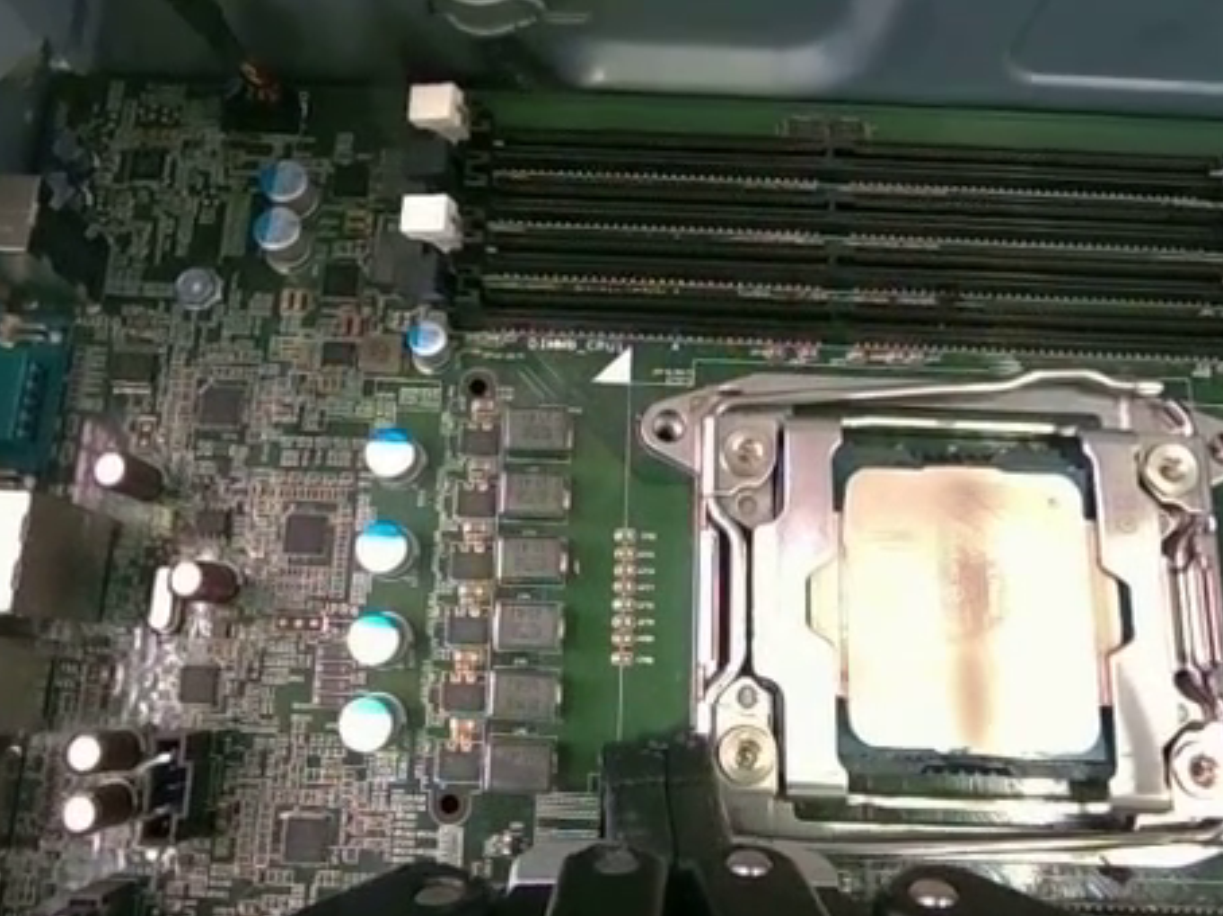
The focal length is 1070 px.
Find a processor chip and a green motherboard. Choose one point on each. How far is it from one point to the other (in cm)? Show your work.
Processor chip: at (963, 602), depth ~ 16.4 cm
Green motherboard: at (251, 397), depth ~ 18.0 cm
Gap in the image plane ~ 11.9 cm
Depth gap = 18.0 - 16.4 = 1.6 cm
Distance = sqrt(gap in the image plane**2 + depth gap**2) = sqrt(11.9**2 + 1.6**2) = 12.0 cm
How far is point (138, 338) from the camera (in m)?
0.182
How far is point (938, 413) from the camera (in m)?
0.176
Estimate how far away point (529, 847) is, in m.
0.161
